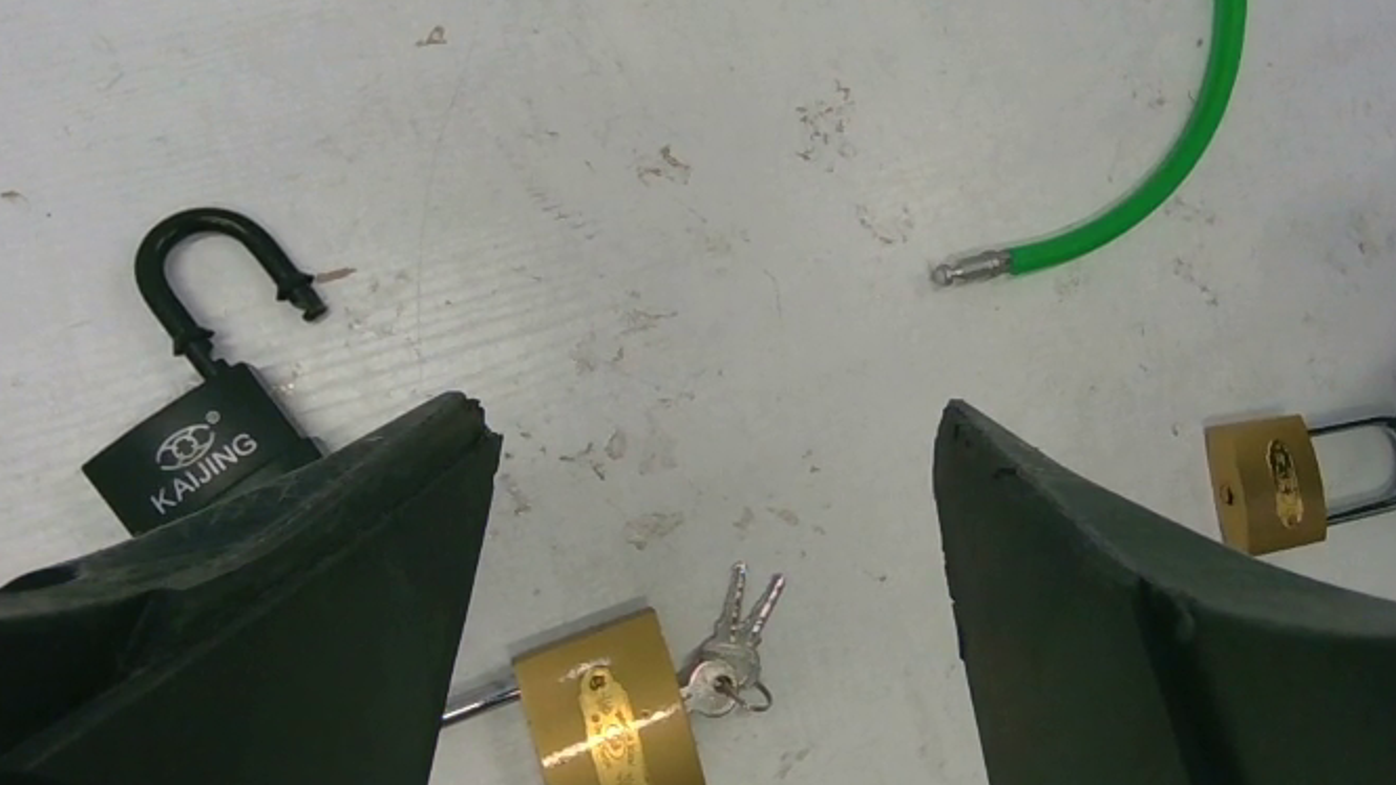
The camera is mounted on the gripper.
Input: I'd like to know the width of the brass padlock @ column 1262, row 452. Say it as you would aloud.
Output: five centimetres
Input: Along the viewing direction, how far away is the small black padlock @ column 219, row 441? Say it as you would aloud.
Output: twenty-seven centimetres
Input: Compute the depth of the brass padlock @ column 1262, row 452 in camera coordinates. Say it as you would aloud.
Output: thirty-nine centimetres
